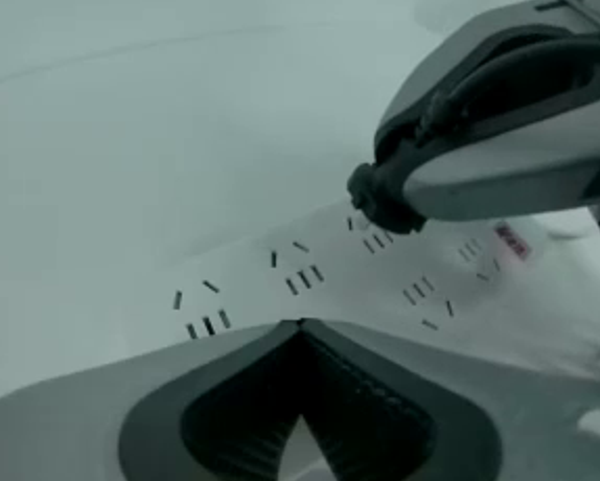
Operator: Compared with the point at (431, 283), is the point at (174, 40) closer to the camera?
Robot: nope
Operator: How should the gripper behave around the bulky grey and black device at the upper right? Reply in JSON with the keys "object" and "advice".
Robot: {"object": "grey and black device at the upper right", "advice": "Move slowly near it and keep clear so that nothing bumps into it."}
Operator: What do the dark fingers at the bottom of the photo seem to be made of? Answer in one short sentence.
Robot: They seem to be made of dark plastic or rubber.
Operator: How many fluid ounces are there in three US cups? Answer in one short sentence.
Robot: Three US cups hold 24 US fluid ounces.
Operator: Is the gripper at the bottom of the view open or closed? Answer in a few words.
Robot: Closed, with its tips touching.
Operator: Does the point at (47, 364) appear closer to the camera than the point at (180, 49) in this picture?
Robot: yep
